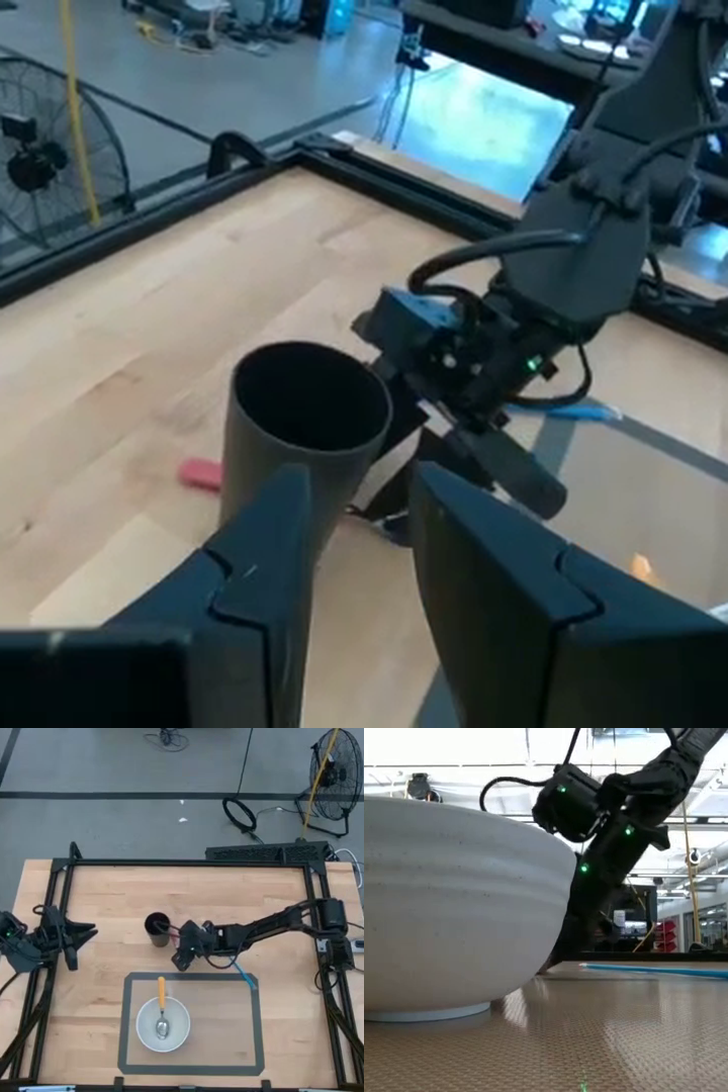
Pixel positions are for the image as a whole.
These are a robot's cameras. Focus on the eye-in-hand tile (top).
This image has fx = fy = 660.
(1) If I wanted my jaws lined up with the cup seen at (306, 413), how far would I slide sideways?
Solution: Left: 5 millimetres
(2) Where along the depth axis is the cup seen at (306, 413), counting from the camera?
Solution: 352 millimetres
